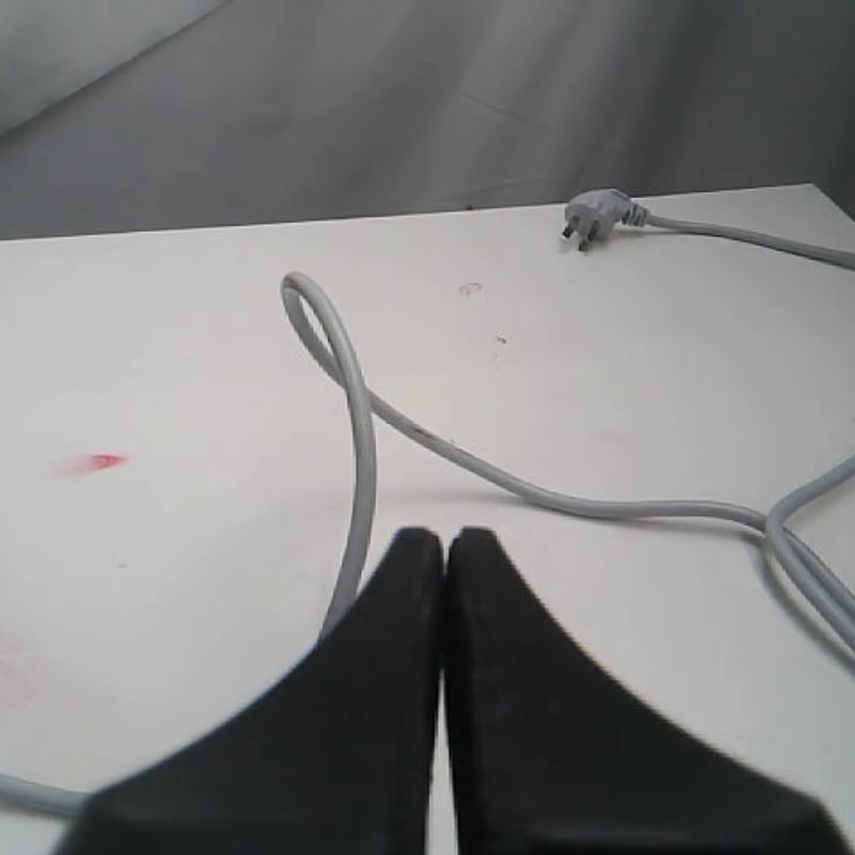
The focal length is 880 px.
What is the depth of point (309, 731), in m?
0.067
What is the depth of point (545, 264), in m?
0.602
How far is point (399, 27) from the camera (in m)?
0.889
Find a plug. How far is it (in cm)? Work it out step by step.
Pixel: (595, 212)
Endpoints: (564, 228), (634, 201)
Size in pixels = √((634 - 564)² + (228 - 201)²) = 75 px
Real size ≈ 5.4 cm
Depth = focal length · real size / size in pixels = 880 · 5.4 / 75 = 63.4 cm
